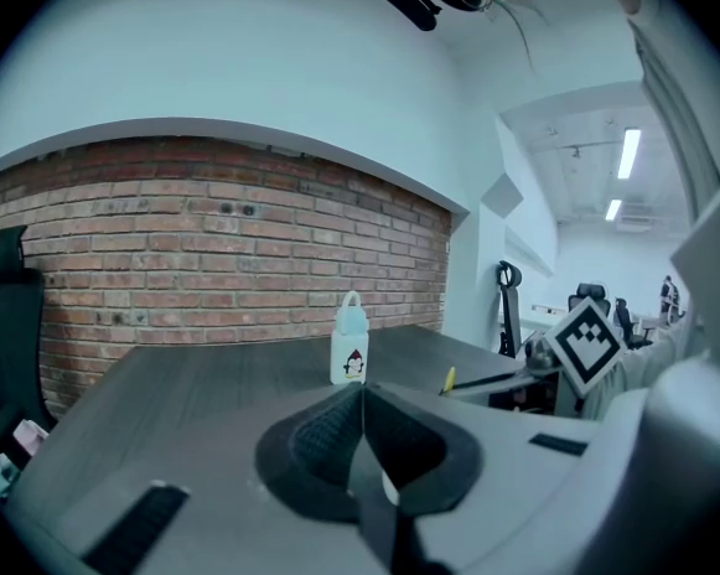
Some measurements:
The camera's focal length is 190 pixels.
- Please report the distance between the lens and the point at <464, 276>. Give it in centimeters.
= 100.1
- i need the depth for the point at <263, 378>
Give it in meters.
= 0.393
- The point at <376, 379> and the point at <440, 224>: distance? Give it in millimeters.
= 930
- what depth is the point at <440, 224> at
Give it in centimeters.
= 100.9
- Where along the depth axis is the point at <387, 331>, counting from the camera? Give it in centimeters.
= 81.5
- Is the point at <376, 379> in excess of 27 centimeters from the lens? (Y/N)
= Y
